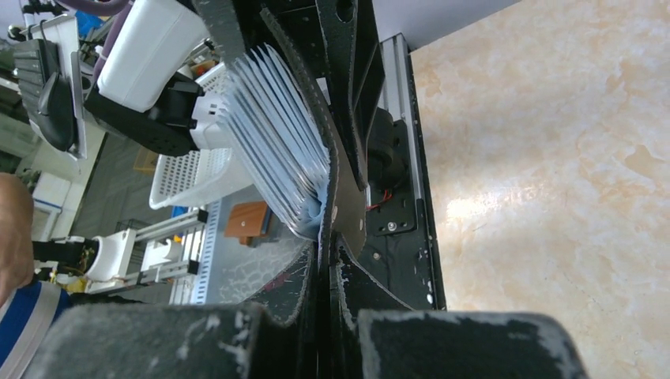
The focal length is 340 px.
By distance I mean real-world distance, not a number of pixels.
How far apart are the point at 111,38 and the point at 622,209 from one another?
551 mm

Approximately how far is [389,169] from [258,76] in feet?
1.304

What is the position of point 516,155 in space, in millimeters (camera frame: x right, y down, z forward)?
(246, -49, 461)

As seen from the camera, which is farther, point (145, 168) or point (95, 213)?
point (95, 213)

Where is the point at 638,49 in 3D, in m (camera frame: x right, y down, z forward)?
(0.383, -0.180, 0.426)

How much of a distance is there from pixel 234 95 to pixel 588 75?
0.509 meters

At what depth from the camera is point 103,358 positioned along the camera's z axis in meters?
0.030

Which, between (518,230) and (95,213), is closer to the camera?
(518,230)

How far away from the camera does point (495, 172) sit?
46.9 cm

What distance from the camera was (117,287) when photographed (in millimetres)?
853

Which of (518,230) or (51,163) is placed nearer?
(518,230)

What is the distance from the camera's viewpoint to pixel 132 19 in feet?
0.921

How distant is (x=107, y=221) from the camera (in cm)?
317.0

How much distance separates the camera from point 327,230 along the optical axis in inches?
4.45

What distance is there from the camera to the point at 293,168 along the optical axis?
0.381ft

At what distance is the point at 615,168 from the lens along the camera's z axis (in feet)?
1.286

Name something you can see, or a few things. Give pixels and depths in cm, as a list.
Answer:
- sleeves (276,133): 11.8 cm

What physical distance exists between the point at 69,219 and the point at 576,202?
465.8cm
